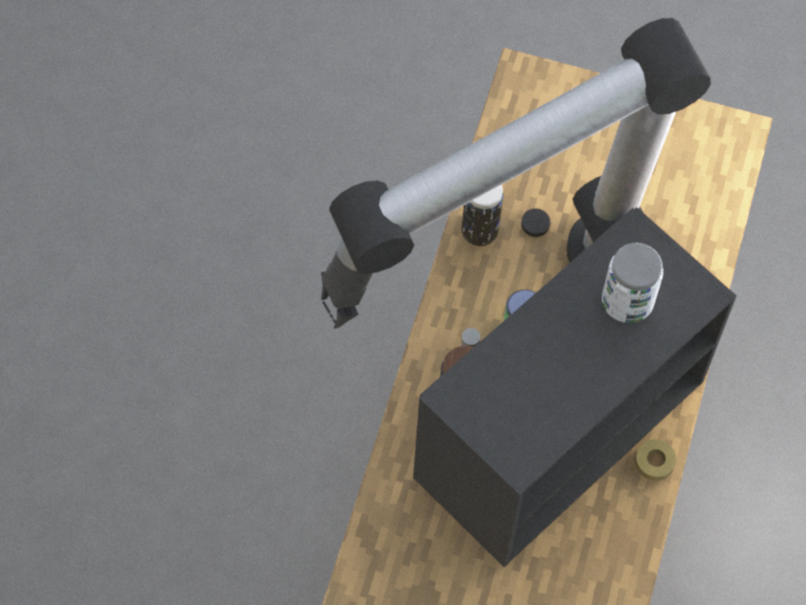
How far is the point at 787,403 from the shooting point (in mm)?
4297

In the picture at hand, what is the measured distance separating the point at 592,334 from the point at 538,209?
0.513m

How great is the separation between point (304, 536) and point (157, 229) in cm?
76.0

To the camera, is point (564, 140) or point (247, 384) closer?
point (564, 140)

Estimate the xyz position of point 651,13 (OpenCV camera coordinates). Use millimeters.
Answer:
(561, -654, 4708)

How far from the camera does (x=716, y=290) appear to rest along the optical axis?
3277mm

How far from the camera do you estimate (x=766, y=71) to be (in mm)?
4648

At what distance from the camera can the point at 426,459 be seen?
3.361 metres

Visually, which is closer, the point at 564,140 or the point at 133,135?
the point at 564,140

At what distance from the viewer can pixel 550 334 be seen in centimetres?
323.7

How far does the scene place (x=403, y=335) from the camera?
4.344 metres

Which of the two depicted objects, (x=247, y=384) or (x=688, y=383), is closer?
(x=688, y=383)

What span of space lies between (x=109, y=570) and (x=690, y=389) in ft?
4.134

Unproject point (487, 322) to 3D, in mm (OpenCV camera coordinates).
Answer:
(147, 34, 3620)

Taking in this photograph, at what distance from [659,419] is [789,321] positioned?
93.7 centimetres

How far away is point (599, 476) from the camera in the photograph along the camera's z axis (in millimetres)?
3490

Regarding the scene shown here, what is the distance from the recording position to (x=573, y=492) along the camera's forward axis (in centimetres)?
347.6

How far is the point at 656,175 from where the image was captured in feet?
12.323

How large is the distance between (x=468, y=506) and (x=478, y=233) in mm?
531

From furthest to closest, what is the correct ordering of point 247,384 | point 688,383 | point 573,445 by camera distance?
point 247,384, point 688,383, point 573,445

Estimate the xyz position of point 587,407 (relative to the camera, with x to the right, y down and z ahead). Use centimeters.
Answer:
(28.2, 16.1, 318.5)

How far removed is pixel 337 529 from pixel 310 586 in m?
0.130

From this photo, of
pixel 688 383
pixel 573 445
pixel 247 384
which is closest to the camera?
pixel 573 445
